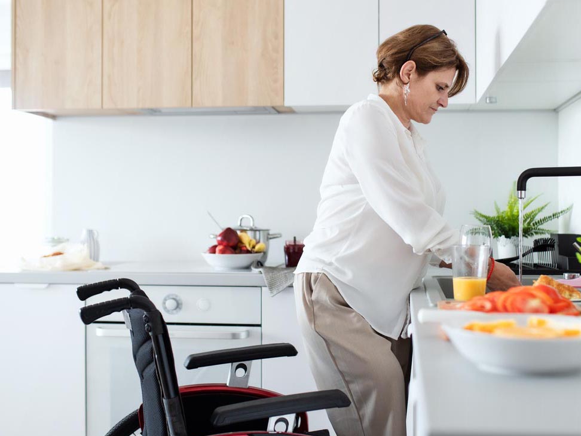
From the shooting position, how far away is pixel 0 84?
4486 millimetres

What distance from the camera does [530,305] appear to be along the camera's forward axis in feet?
2.86

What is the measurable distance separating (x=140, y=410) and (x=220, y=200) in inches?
60.1

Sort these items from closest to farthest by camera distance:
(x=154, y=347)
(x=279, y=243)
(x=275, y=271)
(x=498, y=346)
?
(x=498, y=346)
(x=154, y=347)
(x=275, y=271)
(x=279, y=243)

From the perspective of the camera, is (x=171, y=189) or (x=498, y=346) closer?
(x=498, y=346)

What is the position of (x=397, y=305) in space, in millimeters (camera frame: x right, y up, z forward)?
(269, -220, 1590)

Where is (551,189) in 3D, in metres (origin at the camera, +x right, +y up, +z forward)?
(1.10, 0.12, 2.64)

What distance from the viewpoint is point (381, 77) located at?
1.73 m

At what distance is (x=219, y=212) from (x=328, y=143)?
58cm

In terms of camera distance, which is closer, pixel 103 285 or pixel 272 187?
pixel 103 285

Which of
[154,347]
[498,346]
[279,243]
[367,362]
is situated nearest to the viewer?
[498,346]

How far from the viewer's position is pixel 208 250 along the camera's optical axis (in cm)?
244

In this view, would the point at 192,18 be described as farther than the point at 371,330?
Yes

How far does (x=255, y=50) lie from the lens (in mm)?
2509

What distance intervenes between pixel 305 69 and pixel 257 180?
580 millimetres

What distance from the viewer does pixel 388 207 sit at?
1426 mm

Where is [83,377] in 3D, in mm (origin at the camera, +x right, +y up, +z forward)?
(-753, -581, 2349)

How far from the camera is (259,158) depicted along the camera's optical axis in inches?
112

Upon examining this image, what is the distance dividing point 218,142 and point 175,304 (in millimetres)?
876

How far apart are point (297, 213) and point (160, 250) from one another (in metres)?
0.65

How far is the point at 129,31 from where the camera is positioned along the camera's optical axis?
2.59m

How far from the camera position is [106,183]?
9.69ft

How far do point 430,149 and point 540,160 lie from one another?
1.52 feet
